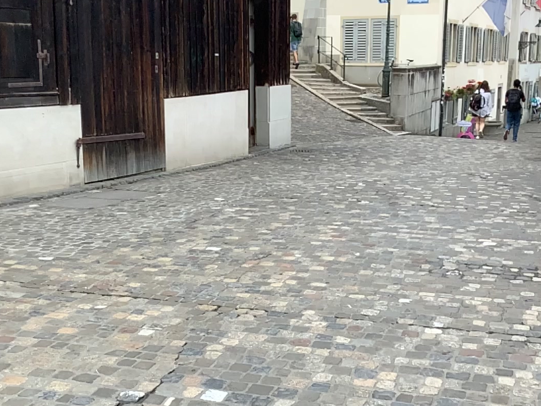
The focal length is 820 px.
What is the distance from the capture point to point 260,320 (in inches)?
165

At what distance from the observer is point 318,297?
15.1 feet

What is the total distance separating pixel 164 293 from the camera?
15.4 feet

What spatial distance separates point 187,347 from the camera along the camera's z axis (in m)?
3.82

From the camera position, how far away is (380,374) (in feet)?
11.4

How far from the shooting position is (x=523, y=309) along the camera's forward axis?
14.4 ft

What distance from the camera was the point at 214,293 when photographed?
15.4ft
